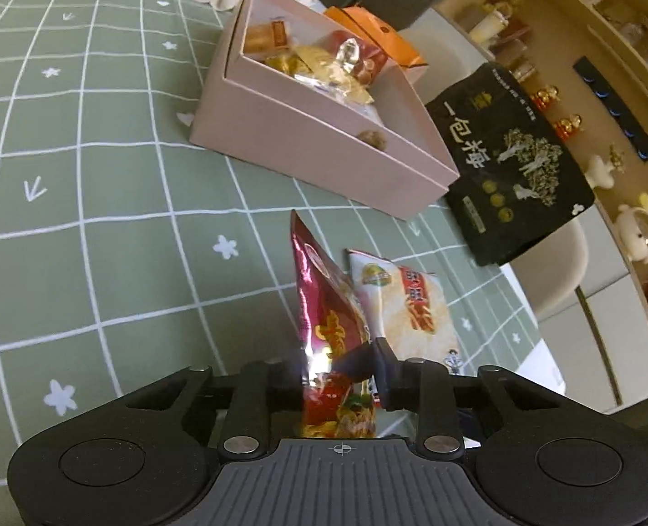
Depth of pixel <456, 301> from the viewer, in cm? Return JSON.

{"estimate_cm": 28.5}

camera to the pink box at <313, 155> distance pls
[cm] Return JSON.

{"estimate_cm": 21.6}

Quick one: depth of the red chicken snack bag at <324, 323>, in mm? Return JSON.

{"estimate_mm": 112}

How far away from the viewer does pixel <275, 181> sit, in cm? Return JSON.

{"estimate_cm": 22.0}

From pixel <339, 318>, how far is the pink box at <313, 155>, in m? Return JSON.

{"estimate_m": 0.133}

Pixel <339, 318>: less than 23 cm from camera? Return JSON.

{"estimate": true}

